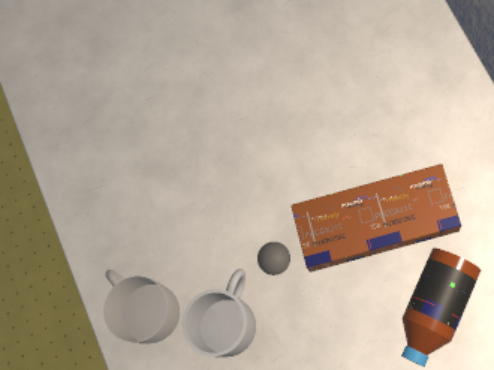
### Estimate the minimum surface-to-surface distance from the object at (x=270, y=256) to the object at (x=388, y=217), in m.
0.017 metres.

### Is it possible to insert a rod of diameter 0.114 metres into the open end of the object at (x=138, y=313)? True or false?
False.

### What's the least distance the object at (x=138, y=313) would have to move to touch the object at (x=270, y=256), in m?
0.112 metres.

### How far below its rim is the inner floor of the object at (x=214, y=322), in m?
0.076 metres.

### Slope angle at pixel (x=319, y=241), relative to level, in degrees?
0°.

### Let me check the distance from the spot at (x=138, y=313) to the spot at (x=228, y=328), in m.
0.118 metres.

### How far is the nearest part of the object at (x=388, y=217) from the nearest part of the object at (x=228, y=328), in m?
0.074 metres.

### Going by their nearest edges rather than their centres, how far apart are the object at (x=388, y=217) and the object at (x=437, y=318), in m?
0.016 metres.

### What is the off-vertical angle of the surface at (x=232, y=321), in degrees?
90°.

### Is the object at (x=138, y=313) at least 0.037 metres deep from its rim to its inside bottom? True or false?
True.

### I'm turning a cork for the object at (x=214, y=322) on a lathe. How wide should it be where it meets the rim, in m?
0.068 metres.

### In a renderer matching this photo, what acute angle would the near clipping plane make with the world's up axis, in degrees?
74°.

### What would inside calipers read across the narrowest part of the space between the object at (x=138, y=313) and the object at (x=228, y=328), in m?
0.023 metres.

